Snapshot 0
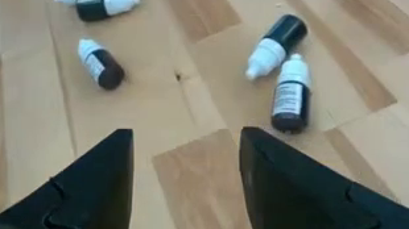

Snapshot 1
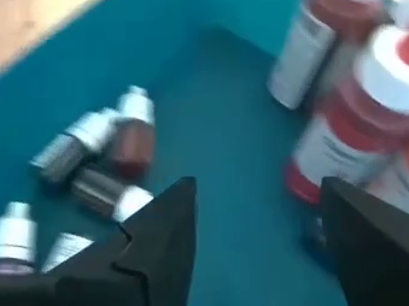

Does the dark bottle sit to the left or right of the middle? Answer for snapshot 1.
Left.

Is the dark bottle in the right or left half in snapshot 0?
Right.

